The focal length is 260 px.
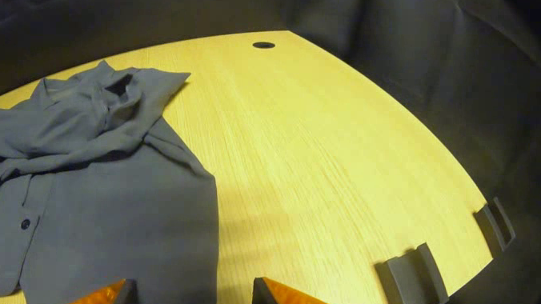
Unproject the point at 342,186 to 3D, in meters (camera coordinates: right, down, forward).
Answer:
(0.078, 0.038, 0.262)

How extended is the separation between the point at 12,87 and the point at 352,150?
857mm

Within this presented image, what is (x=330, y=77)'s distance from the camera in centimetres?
45.5

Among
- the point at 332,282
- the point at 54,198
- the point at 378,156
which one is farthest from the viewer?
the point at 378,156

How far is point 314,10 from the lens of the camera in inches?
25.12

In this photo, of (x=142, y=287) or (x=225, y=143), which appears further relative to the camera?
(x=225, y=143)

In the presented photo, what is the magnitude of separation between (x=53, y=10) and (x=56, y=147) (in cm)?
45.6

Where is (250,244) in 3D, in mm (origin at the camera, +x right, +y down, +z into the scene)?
(-13, 88, 204)

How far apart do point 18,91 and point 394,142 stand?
34.43 inches

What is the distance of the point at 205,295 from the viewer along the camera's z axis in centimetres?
15.9

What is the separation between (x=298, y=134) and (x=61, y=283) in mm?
316

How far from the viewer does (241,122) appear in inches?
13.14

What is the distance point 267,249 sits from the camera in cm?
20.2

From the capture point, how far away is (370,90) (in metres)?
0.426

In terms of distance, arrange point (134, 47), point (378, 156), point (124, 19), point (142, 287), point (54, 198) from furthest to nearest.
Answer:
1. point (134, 47)
2. point (124, 19)
3. point (378, 156)
4. point (54, 198)
5. point (142, 287)

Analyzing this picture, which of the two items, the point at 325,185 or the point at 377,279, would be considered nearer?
the point at 377,279

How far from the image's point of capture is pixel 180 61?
19.63 inches

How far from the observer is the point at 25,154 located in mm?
225

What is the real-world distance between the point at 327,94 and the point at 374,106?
80 millimetres

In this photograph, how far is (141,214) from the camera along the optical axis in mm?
208

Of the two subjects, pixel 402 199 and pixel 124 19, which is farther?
pixel 124 19

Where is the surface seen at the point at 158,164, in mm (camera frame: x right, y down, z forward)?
(-123, 15, 263)

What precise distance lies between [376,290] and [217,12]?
0.696 metres
